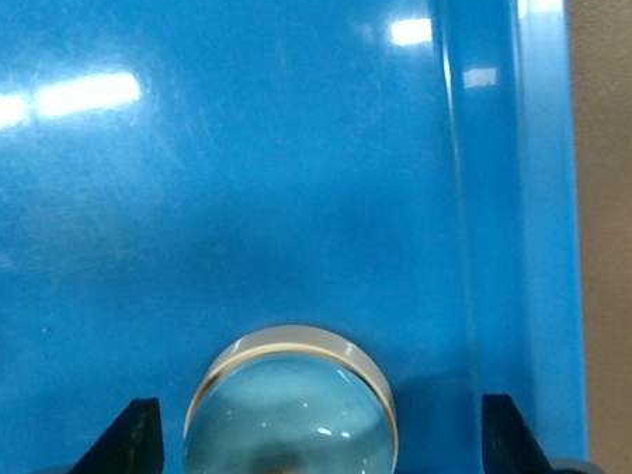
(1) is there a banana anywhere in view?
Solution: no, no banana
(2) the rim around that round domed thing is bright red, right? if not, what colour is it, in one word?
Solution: beige
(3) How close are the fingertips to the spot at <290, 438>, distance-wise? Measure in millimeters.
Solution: Approx. 27 mm
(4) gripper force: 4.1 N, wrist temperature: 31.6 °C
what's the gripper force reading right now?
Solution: the gripper force is 4.1 N.
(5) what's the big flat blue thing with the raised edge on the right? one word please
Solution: tray
